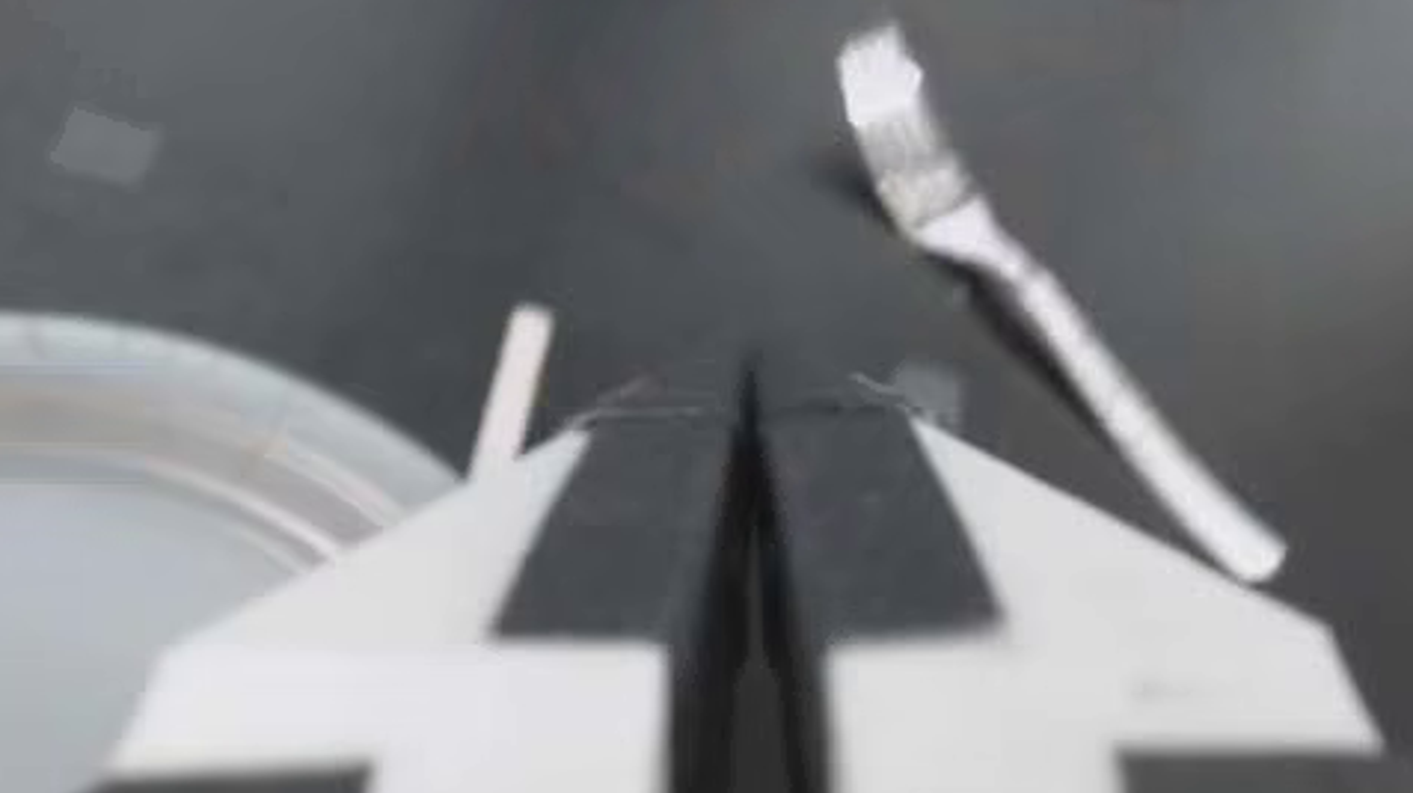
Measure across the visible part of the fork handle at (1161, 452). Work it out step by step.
Physical size ≈ 9.3 cm
Edges: (1000, 264), (1269, 577)
Apparent size = √((1269 − 1000)² + (577 − 264)²) = 413 px
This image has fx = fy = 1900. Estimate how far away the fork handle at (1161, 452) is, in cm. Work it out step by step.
Depth = focal length × physical size ÷ apparent size = 1900 × 9.3 ÷ 413 = 42.8 cm
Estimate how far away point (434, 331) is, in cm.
38.5
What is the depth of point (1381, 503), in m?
0.440
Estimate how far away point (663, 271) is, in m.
0.412
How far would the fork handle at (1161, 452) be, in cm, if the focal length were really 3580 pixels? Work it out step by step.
Depth = focal length × physical size ÷ apparent size = 3580 × 9.3 ÷ 413 = 80.6 cm
